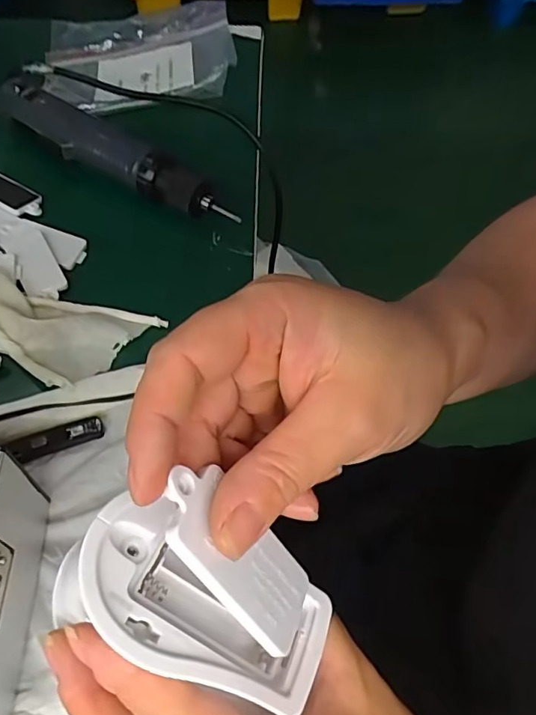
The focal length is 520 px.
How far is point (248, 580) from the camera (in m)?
0.162
